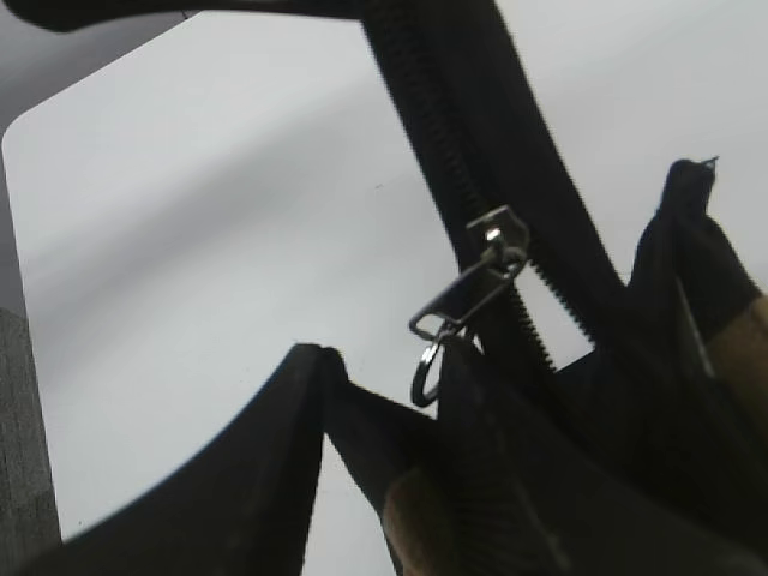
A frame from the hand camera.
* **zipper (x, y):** (480, 143)
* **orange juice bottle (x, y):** Not in frame
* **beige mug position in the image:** Not visible
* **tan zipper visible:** False
